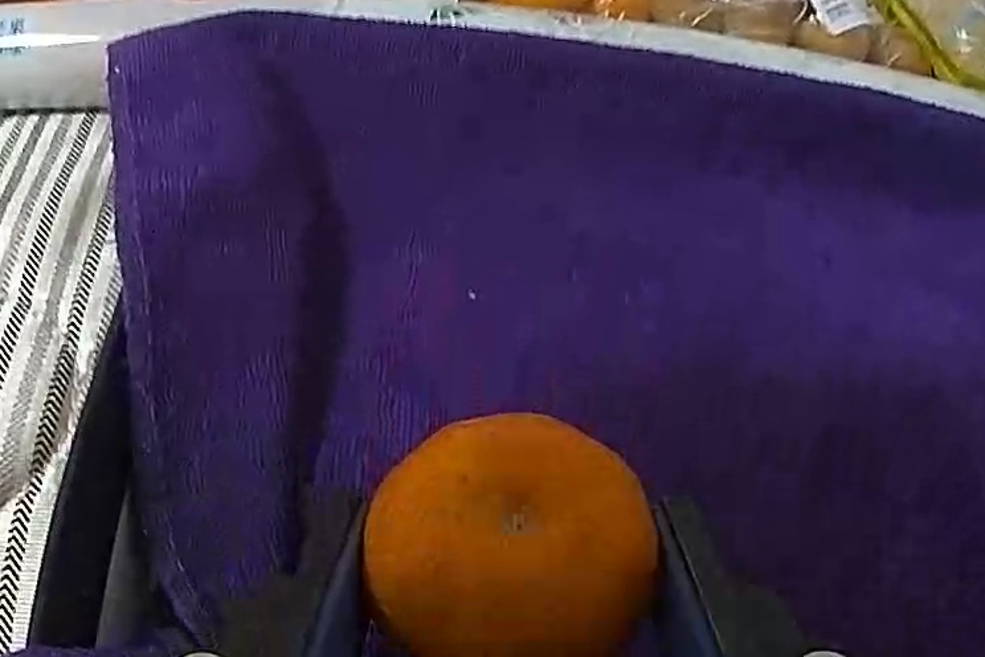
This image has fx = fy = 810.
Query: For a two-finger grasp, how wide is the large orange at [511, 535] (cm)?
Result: approximately 3.8 cm
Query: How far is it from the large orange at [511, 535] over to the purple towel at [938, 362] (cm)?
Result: approximately 14.6 cm
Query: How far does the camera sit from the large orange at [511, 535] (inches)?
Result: approximately 3.8 in
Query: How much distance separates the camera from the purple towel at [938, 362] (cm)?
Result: approximately 19.1 cm
